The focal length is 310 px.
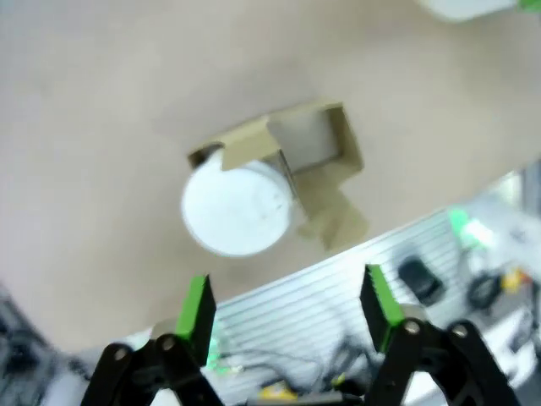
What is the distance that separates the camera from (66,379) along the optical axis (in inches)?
59.80

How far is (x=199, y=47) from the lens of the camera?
14.07 inches

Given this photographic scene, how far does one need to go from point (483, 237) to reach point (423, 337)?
0.649 m

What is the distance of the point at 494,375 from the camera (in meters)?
0.063

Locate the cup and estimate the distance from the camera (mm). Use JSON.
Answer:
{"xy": [237, 211], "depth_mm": 241}

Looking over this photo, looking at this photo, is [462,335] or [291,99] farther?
[291,99]

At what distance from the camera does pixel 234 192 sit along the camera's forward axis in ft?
0.770

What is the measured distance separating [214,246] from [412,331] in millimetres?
192

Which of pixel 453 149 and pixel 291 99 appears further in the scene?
pixel 453 149

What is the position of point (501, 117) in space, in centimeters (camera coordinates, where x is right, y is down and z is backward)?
(41.6, -16.1, -42.2)

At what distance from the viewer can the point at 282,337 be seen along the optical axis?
70.3 centimetres

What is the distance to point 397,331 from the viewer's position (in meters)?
0.090

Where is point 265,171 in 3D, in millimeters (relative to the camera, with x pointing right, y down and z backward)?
(-3, -28, -234)

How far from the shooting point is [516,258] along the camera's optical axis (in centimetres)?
47.8

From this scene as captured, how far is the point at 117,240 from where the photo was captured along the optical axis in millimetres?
437

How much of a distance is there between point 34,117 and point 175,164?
0.251m

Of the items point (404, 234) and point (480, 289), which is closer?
point (404, 234)

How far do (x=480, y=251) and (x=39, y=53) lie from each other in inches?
37.40
